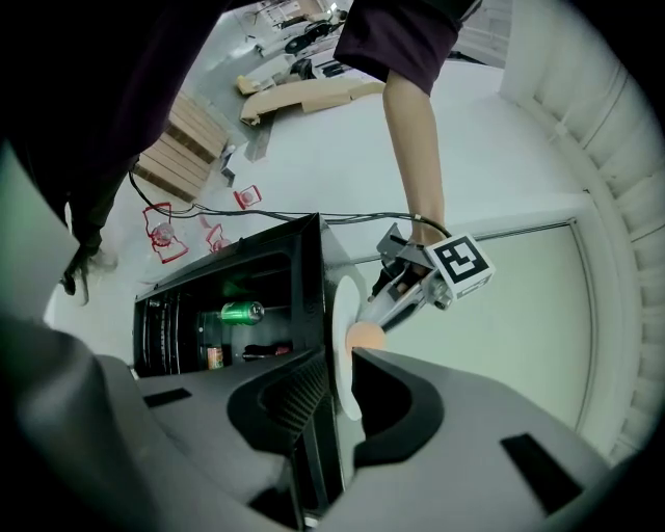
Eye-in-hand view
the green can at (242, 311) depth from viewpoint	34 cm
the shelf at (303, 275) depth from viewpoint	14 cm
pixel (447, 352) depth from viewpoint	61 cm
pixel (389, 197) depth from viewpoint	69 cm
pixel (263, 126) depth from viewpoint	114 cm
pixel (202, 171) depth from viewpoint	76 cm
